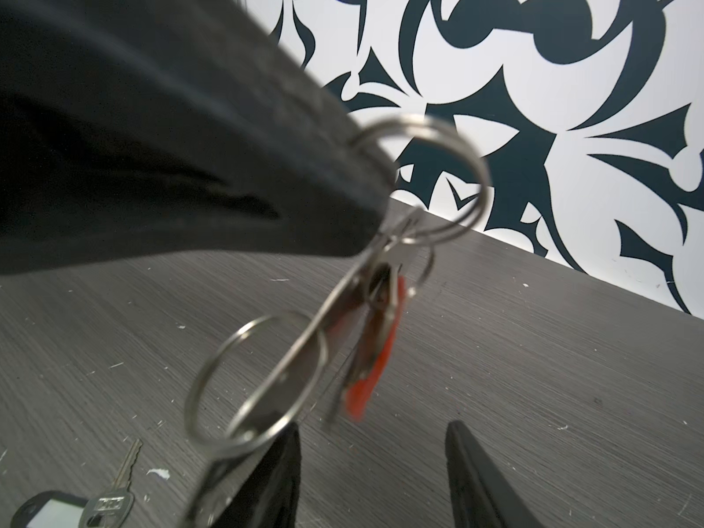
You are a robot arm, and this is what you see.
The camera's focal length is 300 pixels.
What planar nudge makes the fingers point straight at the silver key @ x=117, y=507?
Shift 17.2 cm to the left and 13.0 cm down.
How far is it, along the gripper's heading, from the fingertips to the silver key @ x=117, y=507?
4.3 cm from the fingertips.
